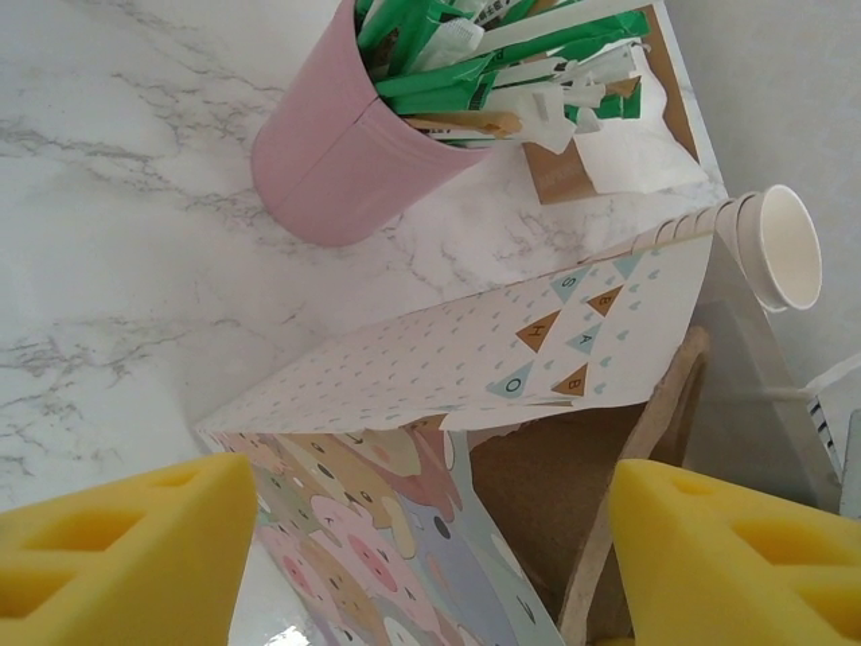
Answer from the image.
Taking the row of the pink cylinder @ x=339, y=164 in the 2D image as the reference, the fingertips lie below it.
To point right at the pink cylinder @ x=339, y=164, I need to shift 5cm left and 1cm up.
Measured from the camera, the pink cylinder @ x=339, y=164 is 28cm away.
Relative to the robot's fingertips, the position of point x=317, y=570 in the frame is lower.
